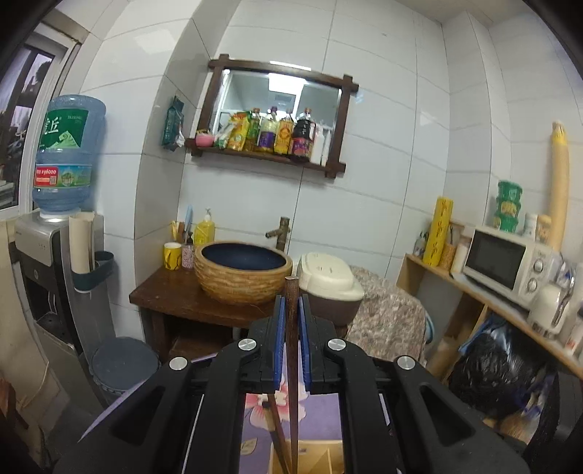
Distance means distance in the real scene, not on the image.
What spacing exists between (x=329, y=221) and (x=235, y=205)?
0.477 metres

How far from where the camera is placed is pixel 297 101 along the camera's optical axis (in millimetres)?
963

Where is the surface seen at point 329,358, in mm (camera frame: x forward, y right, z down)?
(78, 14, 44)

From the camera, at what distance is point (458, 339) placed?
0.888 meters

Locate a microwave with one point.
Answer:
[510, 265]

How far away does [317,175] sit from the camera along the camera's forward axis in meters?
1.063

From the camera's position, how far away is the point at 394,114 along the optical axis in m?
1.007

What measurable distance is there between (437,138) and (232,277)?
4.537 feet

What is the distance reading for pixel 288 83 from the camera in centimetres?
92.7

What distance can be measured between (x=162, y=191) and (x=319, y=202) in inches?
28.97

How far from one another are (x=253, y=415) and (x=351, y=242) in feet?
3.215

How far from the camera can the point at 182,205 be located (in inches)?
40.22

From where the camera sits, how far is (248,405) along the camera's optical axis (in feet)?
1.171

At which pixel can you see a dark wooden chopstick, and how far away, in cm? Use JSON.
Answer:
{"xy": [292, 350], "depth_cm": 12.1}

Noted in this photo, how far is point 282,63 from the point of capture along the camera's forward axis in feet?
2.914

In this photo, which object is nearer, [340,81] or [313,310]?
[313,310]

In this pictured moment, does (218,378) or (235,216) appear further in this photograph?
(235,216)

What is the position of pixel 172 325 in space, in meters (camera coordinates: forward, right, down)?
(0.771, -0.487, 0.327)
